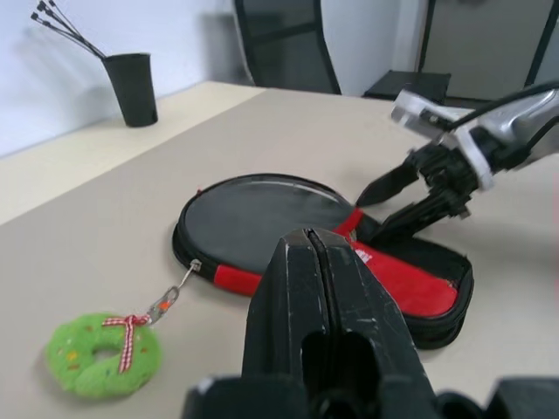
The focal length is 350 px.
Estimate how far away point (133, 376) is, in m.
0.218
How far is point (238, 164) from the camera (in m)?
0.484
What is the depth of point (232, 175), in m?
0.455
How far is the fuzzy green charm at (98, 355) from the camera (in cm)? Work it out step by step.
Real size ≈ 7.9 cm
Edge pixels: (46, 355), (161, 355)
Size in the image = 161 - 46 = 115 px
Depth = focal length · real size / size in the image = 350 · 7.9 / 115 = 24.0 cm
